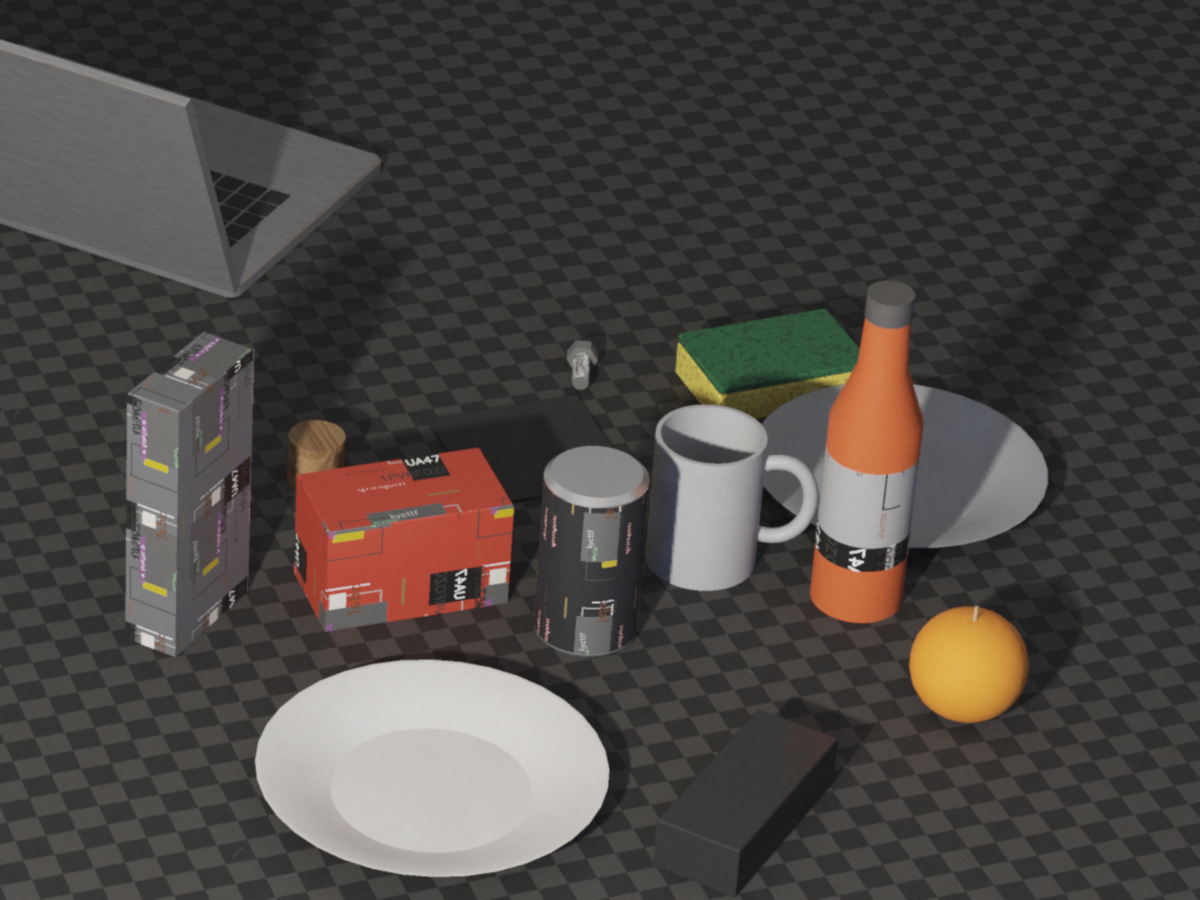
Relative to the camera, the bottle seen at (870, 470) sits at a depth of 9.4ft.
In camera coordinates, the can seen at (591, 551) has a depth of 9.3ft.
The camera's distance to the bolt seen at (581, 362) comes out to 10.3ft.
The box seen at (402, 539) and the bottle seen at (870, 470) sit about 1.0ft from each other.
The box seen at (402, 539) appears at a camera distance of 9.4ft.
